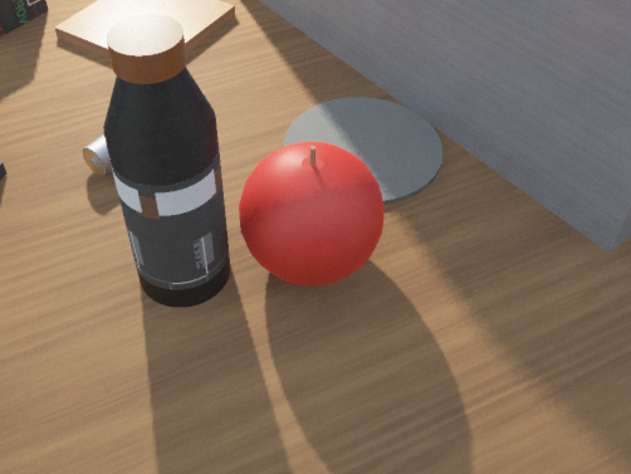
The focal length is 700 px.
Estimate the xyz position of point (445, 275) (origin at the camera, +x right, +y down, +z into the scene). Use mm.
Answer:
(68, 20, 378)

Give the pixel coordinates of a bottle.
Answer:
(166,164)

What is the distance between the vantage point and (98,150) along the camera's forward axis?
1.337 ft

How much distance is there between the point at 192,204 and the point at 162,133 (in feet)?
0.134

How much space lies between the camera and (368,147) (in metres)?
0.439

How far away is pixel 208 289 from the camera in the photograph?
0.357 metres

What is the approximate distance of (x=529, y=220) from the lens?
1.331 ft

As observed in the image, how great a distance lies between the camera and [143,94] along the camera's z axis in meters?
0.271

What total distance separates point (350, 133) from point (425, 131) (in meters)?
0.048

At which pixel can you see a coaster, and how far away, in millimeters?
[376, 141], 443 millimeters

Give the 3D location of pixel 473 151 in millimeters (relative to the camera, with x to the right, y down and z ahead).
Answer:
(98, -53, 441)

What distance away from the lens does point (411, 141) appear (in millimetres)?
443

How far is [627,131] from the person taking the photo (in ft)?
1.128

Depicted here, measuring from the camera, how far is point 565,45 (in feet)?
1.144
